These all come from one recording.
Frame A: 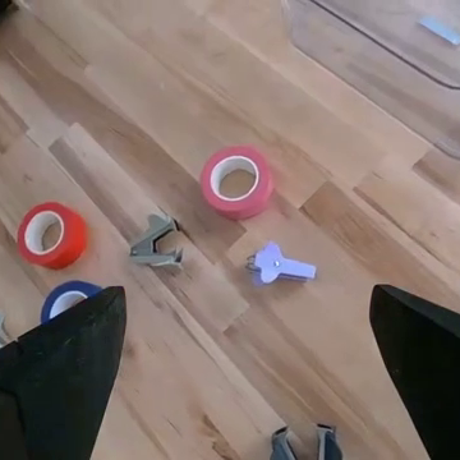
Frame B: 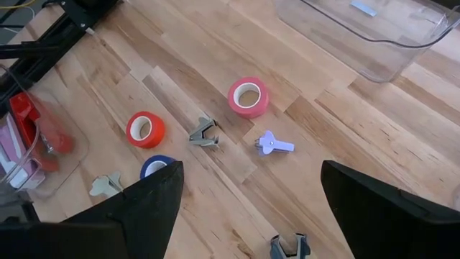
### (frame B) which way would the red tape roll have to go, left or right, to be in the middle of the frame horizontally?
right

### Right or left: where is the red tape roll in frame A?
left

